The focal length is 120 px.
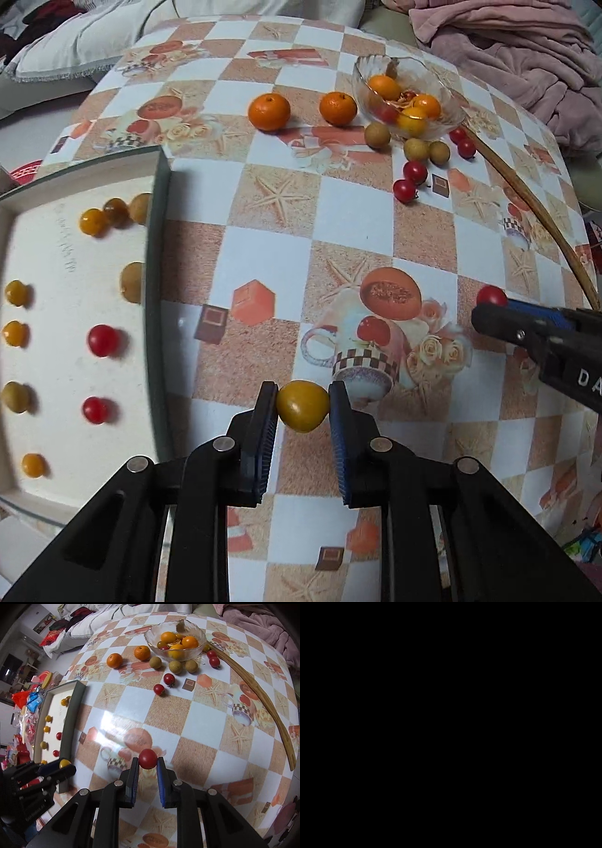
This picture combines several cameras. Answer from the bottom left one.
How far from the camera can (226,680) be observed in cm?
16.8

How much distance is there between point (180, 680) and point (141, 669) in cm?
8.6

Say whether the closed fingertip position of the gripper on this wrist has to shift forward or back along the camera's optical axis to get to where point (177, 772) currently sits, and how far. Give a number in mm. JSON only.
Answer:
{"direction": "forward", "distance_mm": 41}

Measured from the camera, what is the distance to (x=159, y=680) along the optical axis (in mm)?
206

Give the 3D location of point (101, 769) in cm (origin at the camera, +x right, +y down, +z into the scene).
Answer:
(-9.0, 7.3, 20.8)

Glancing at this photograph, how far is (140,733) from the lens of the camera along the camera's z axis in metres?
0.197

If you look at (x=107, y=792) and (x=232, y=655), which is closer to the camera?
(x=107, y=792)

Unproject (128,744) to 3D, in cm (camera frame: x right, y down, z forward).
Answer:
(-3.3, 2.1, 20.0)

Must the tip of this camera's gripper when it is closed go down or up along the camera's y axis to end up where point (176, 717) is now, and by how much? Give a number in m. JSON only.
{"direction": "up", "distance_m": 0.061}

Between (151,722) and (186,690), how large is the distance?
3.39 inches

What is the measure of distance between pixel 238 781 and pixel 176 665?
0.750ft

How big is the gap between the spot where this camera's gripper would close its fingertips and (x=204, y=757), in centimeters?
9.4

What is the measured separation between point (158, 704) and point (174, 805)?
0.165 m

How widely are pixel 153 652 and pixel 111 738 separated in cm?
21.3

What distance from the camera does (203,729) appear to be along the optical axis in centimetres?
17.0

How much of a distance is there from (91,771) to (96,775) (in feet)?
0.050

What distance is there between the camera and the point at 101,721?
22.6 centimetres

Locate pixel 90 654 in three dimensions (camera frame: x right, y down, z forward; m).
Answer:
(-0.198, -0.271, 0.296)

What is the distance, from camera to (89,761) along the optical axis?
0.219 metres

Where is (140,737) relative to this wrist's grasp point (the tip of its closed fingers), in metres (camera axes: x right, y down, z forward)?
(-0.014, -0.027, 0.067)

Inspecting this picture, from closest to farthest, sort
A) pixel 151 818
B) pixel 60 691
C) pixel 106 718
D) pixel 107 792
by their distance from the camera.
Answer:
pixel 107 792, pixel 151 818, pixel 106 718, pixel 60 691

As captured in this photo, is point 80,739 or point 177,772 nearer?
point 177,772

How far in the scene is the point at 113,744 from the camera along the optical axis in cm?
20.8

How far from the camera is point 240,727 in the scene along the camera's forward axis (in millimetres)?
151

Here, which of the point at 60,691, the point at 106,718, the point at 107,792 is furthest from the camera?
the point at 60,691

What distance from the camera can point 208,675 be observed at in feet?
0.591
